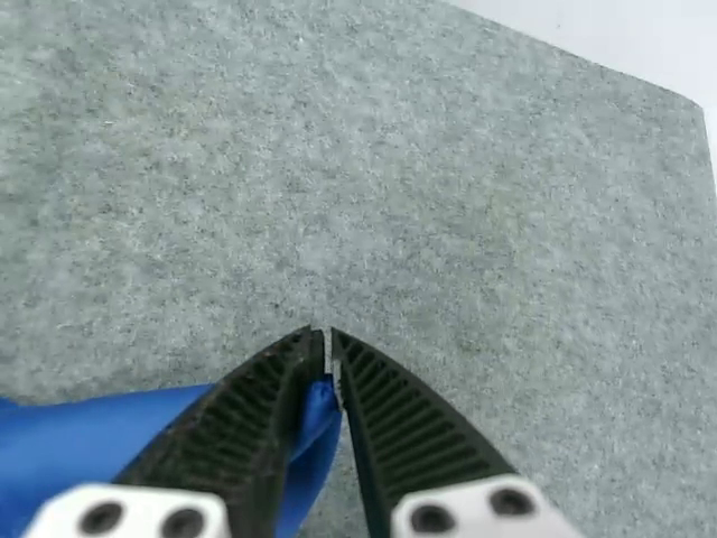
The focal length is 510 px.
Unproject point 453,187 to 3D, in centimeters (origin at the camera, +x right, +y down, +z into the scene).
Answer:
(5.1, -3.8, 25.8)

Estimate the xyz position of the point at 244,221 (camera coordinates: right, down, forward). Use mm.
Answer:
(-45, -17, 214)

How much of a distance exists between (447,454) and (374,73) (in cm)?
20.8

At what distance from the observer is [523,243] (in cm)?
26.8

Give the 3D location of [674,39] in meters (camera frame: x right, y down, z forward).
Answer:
(0.234, -0.161, 0.368)

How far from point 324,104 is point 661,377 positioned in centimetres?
23.8

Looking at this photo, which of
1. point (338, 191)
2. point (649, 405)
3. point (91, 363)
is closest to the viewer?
point (91, 363)

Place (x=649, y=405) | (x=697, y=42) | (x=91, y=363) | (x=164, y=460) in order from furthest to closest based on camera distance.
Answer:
(x=697, y=42)
(x=649, y=405)
(x=91, y=363)
(x=164, y=460)

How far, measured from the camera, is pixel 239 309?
20.6 cm

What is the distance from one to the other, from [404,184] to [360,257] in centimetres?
4.5

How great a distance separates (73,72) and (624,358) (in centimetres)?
29.7

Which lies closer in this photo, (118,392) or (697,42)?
(118,392)

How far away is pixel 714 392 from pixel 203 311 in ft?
0.97

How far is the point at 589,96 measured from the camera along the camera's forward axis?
0.31m

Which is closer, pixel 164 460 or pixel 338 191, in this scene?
pixel 164 460

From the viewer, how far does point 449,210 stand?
0.26m

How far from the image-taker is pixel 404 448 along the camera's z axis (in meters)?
0.09

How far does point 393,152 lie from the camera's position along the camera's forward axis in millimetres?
249

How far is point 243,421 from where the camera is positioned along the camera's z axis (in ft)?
0.33

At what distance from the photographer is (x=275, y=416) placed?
102 mm

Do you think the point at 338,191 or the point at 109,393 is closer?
the point at 109,393

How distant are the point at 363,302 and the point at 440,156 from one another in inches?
3.47

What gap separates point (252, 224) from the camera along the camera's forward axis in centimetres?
21.5
